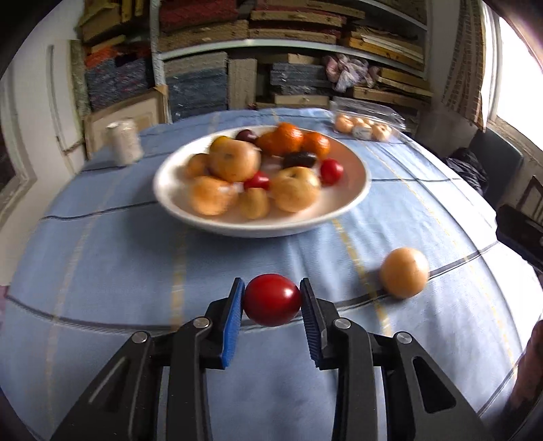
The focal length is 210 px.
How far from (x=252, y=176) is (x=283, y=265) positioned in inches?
3.62

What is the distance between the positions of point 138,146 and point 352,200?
0.40 meters

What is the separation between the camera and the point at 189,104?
107.1 centimetres

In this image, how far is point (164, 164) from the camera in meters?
0.23

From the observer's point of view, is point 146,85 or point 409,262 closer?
point 409,262

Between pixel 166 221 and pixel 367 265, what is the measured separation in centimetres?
21.2

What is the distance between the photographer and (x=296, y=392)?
0.10 metres

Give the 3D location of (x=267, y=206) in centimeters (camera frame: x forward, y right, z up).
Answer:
(20.0, -0.5, 2.3)

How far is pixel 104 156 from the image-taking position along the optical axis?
36.4 centimetres

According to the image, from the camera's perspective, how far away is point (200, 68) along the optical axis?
91.6cm

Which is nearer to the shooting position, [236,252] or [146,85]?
[236,252]

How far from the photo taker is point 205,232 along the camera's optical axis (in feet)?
0.66

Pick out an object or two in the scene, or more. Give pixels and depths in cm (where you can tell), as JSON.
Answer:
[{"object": "dark chair", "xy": [492, 163]}, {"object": "round yellow fruit", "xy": [404, 272], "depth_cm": 13.8}, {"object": "pale can", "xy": [124, 146], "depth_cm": 29.6}, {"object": "red tomato", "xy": [271, 302], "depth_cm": 10.5}, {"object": "white plate", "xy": [356, 200], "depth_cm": 17.7}]

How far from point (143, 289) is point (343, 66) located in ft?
4.76

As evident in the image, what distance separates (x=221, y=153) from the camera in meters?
0.18

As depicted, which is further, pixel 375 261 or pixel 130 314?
pixel 375 261

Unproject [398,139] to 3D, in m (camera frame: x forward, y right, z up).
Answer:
(0.429, 0.325, 0.236)

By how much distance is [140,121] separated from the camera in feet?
3.14
